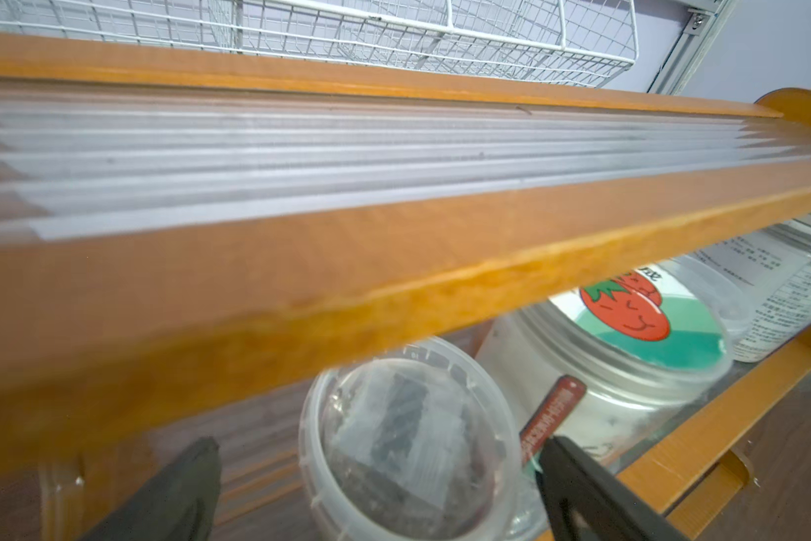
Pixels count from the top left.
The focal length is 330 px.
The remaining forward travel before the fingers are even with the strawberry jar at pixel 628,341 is 30 mm.
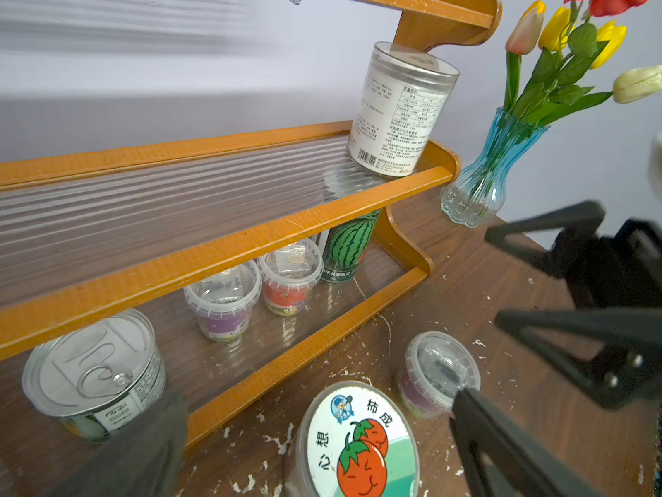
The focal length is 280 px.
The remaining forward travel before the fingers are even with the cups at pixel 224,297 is 144 mm.
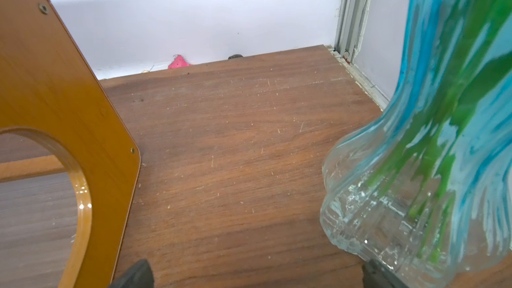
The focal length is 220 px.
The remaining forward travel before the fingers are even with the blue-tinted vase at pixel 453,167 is 37 mm.
